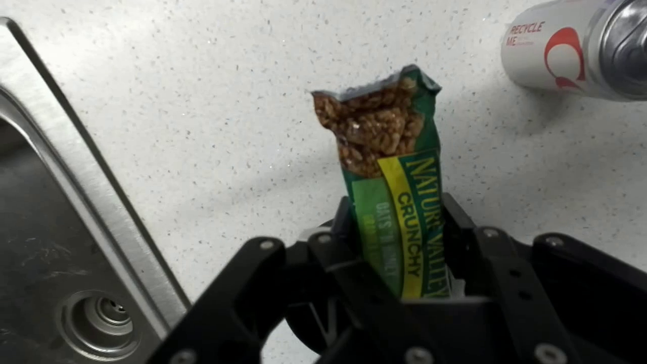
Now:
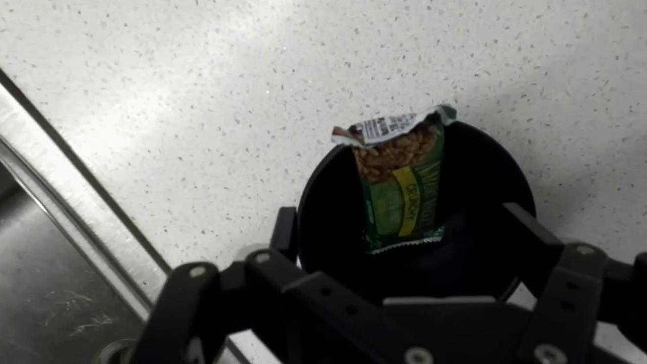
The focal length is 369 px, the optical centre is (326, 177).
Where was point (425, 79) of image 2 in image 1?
hidden
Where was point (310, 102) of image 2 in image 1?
[311, 165]
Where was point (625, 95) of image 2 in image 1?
[539, 215]
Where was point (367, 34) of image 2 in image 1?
hidden
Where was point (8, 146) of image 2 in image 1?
[44, 139]
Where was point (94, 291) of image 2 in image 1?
[74, 246]
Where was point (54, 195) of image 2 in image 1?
[78, 186]
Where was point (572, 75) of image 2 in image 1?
[508, 192]
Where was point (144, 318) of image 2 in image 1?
[135, 296]
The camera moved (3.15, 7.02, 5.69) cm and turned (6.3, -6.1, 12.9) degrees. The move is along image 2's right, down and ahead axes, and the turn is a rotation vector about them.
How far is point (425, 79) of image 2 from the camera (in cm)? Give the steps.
Match in image 1: hidden, so can't triangulate
Depth ~ 23.1 cm
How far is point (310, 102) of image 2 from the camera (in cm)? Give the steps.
Match in image 1: (311, 165)
Lens distortion: small
With the camera's turn undone = (311, 165) rotated by (-6.3, 6.1, -12.9) degrees = (352, 205)
Parallax in y = 205 - 102 = 103 px
Pixels from centre = 205 - 177 = 28 px
Depth = (focal length * move down - pixels from centre * move ahead) / parallax = (369 * 7.02 - 28 * 5.69) / 103 = (2590.38 - 159.32) / 103 = 2431.06 / 103 = 23.6 cm
